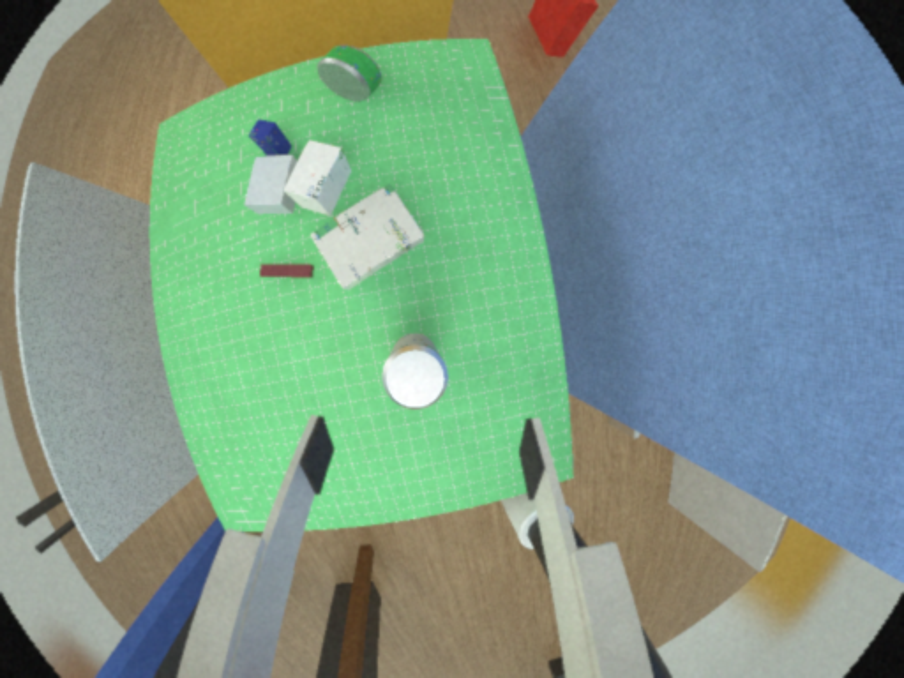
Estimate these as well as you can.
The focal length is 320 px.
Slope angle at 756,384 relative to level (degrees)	90
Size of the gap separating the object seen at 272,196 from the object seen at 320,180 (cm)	1
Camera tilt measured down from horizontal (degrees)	81
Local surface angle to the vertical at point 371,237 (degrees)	90
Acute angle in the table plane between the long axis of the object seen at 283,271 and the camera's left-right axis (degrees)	4
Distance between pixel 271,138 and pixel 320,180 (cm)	10
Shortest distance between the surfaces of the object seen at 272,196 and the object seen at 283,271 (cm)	7
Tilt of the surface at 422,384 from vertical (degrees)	90
